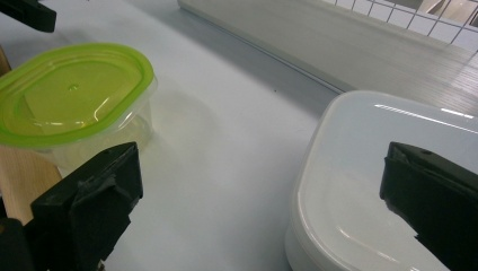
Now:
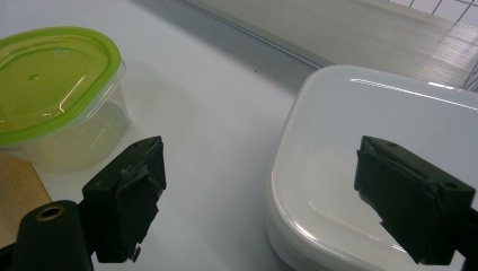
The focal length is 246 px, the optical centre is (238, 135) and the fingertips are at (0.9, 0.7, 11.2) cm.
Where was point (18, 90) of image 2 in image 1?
[57, 98]
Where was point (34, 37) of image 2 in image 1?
[76, 51]
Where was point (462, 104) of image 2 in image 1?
out of view
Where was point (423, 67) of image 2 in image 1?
[443, 95]
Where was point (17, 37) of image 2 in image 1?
[61, 50]
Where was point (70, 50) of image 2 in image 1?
[108, 64]
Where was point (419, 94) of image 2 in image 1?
[442, 122]
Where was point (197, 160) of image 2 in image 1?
[215, 175]
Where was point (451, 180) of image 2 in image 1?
out of view
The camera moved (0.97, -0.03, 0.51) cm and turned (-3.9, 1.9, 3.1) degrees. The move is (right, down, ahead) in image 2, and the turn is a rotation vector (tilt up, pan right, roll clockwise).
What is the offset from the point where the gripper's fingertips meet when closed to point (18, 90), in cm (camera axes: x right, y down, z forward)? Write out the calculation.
Same point in image 1: (57, 98)
Lens distortion: small
Without the rotation = (57, 98) rotated by (3.9, -1.9, -3.1) degrees = (40, 90)
Disparity in x = 40 - 18 = 22 px
Pixels from centre = 40 - 238 = -198 px
Depth = (focal length * move right - pixels from centre * move ahead) / disparity = (246 * 0.97 - (-198) * 0.51) / 22 = (238.62 - (-100.98)) / 22 = 339.6 / 22 = 15.4 cm
Right of the camera = (x - centre x) * depth / focal length = (18 - 238) * 15.4 / 246 = -13.8 cm
Down from the camera = (y - centre y) * depth / focal length = (90 - 135) * 15.4 / 246 = -2.8 cm
Offset = (right, down, depth) - fingertips = (-13.8, -2.8, 15.4) - (0.9, 0.7, 11.2) = (-14.7, -3.5, 4.2) cm
Would the fingertips close on that exact spot? no
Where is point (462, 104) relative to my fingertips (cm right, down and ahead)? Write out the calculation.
Same point in image 1: out of view, so can't triangulate
Depth ~ 19.5 cm
Right of the camera ~ 18.0 cm
Down from the camera ~ -2.5 cm
Offset = (right, down, depth) - fingertips = (18.0, -2.5, 19.5) - (0.9, 0.7, 11.2) = (17.1, -3.2, 8.3) cm
Would the fingertips close on that exact spot? no
